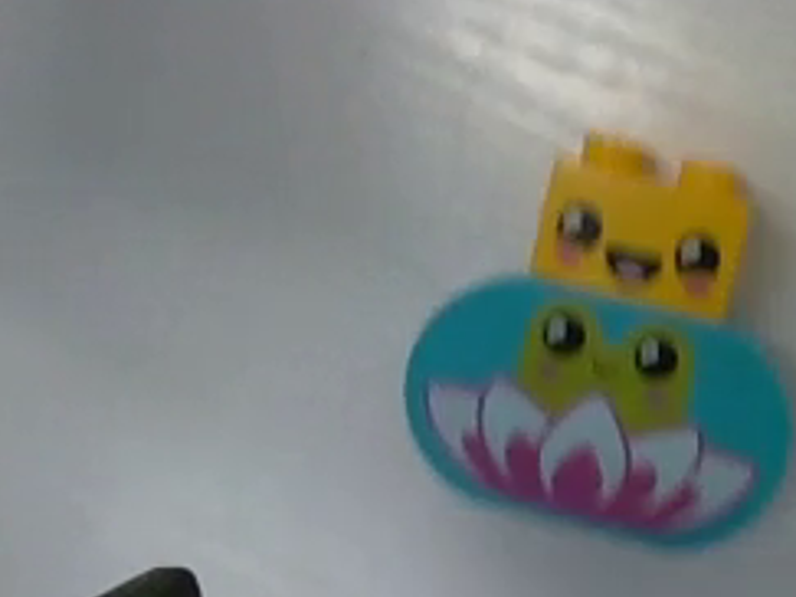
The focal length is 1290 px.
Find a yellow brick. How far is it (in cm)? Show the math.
Location: (643, 227)
Endpoints: (544, 198), (744, 249)
Span in pixels = sqrt((744 - 544)^2 + (249 - 198)^2) = 206 px
True span: about 3.2 cm
Distance = focal length * true span / span in pixels = 1290 * 3.2 / 206 = 20.0 cm
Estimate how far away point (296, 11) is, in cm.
23.0
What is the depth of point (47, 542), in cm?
25.6
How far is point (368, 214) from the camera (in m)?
0.235
